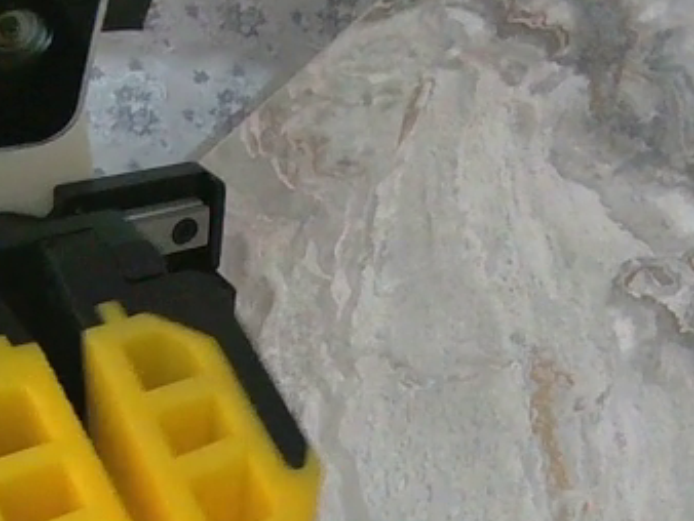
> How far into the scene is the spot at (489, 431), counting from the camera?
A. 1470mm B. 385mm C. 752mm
B. 385mm
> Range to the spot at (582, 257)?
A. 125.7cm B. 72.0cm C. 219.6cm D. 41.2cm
D. 41.2cm
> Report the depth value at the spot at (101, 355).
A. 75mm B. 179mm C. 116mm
C. 116mm
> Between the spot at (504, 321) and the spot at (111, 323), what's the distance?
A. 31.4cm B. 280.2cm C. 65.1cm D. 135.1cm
A. 31.4cm
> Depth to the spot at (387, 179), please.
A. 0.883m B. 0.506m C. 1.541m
B. 0.506m
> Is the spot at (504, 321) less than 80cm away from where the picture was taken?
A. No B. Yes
B. Yes
